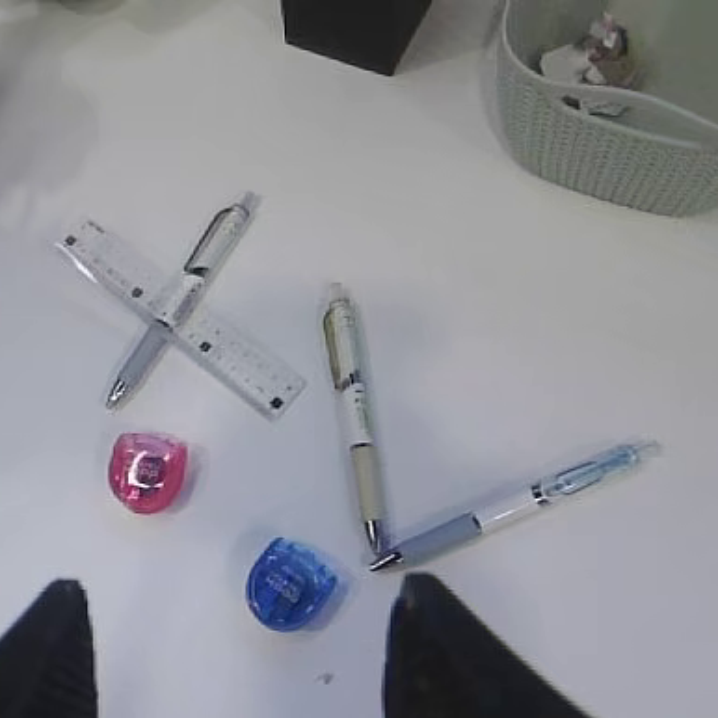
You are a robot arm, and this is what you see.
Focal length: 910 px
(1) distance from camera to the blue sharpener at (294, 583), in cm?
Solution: ~43.0 cm
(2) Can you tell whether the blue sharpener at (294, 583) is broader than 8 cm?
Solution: no
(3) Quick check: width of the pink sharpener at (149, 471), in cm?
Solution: ~4.1 cm
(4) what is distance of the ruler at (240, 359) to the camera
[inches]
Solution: ~19.4 in
